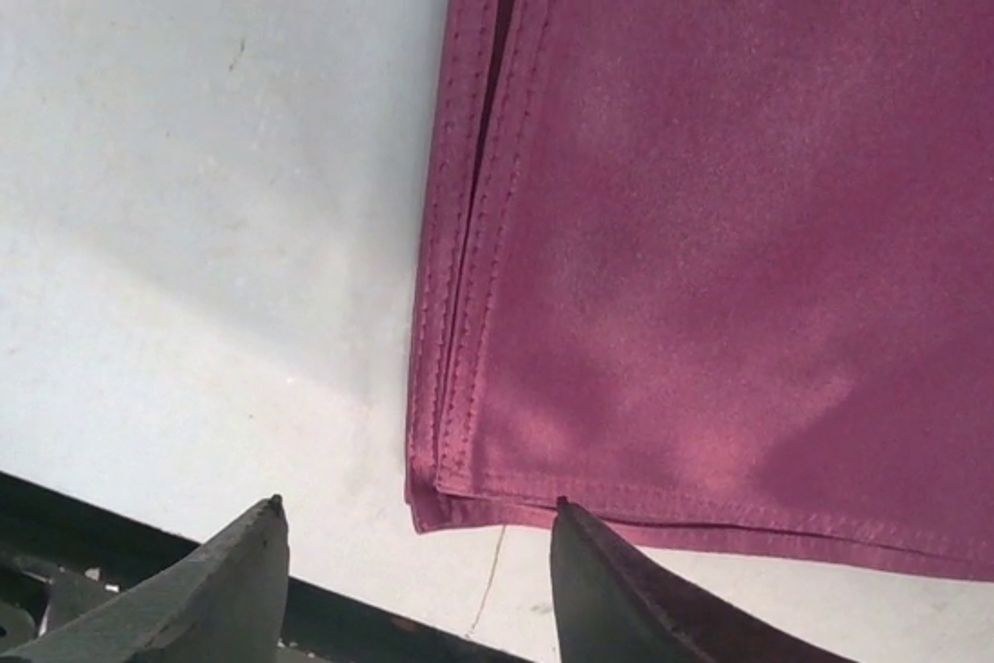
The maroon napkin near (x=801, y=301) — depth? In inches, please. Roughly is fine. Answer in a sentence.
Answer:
The z-distance from the camera to the maroon napkin is 6in.
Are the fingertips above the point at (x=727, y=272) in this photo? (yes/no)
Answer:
No.
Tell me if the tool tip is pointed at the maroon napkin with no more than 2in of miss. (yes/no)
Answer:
No.
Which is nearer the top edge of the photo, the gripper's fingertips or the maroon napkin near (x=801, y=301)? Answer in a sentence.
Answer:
The maroon napkin near (x=801, y=301) is nearer the top of the photo than the gripper's fingertips.
